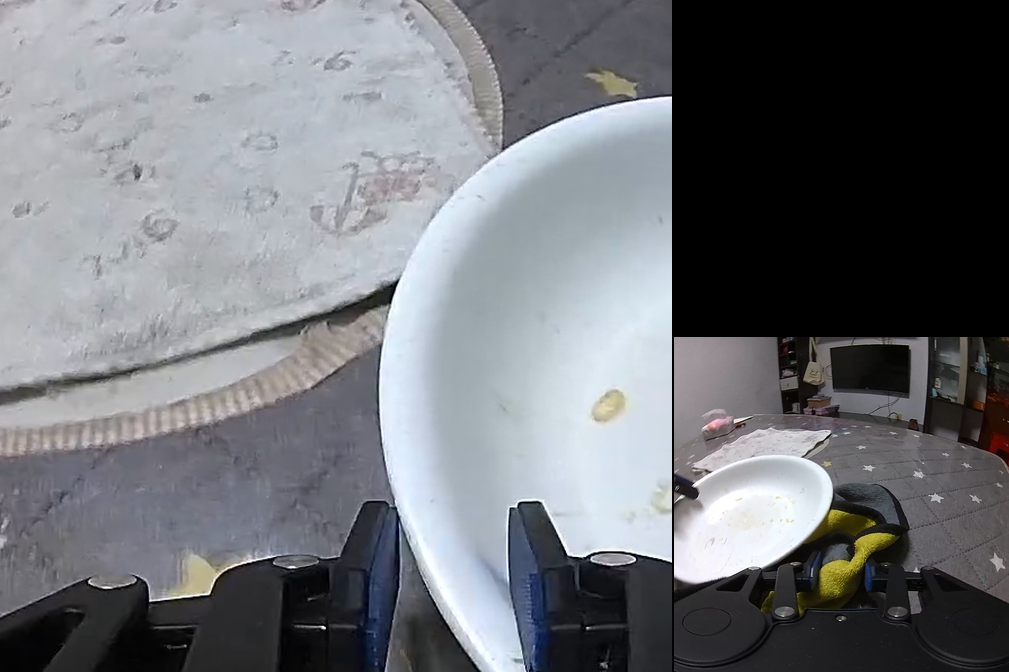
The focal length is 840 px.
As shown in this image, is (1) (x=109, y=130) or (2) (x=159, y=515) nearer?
(2) (x=159, y=515)

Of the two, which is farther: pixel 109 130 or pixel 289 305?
pixel 109 130

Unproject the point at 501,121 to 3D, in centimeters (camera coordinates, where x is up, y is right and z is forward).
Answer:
(8.0, 6.1, 30.5)

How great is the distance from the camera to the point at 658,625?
85 millimetres

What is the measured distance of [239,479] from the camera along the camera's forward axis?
8.44 inches

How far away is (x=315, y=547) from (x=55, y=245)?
145 mm

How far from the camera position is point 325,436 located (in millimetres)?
222

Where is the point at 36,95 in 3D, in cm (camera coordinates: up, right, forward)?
(10.3, -13.3, 34.1)

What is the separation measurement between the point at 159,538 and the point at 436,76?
0.213 m

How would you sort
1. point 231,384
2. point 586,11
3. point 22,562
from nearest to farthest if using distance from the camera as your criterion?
point 22,562, point 231,384, point 586,11

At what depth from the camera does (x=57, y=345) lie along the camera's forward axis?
24.9 cm

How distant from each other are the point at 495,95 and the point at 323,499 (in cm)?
18.5

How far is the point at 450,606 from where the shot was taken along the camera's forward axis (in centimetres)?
13.7

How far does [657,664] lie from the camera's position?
0.076m

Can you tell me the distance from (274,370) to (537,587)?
0.135 m

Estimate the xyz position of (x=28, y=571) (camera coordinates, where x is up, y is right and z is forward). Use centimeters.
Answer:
(-6.0, -8.0, 20.0)

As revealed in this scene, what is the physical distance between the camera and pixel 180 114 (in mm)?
322

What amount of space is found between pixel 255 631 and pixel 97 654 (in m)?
0.018

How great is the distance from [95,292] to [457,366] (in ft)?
0.427

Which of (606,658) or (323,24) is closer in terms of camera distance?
(606,658)

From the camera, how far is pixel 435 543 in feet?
0.482

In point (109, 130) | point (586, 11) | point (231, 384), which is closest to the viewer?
point (231, 384)

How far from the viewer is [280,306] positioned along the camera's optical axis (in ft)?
0.824
